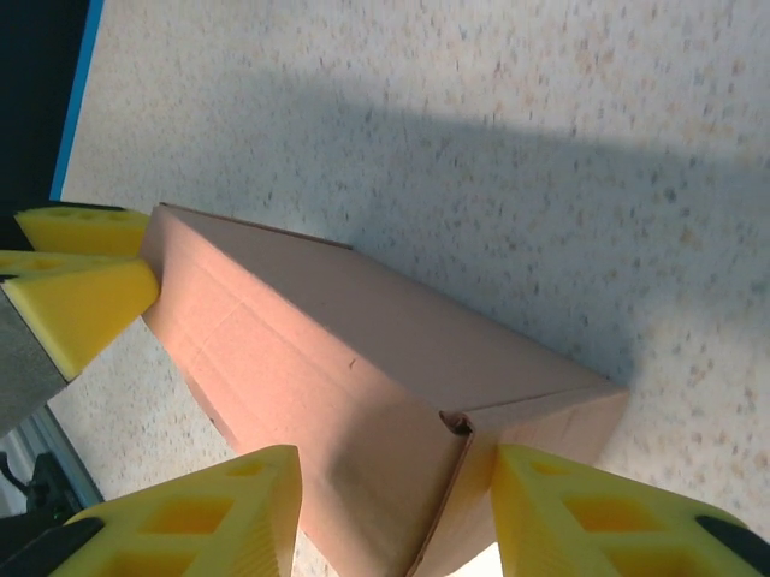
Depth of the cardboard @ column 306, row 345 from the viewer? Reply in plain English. It's roughly 4 inches from the lens.
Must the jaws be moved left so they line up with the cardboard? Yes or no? yes
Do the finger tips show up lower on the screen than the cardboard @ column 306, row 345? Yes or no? Yes.
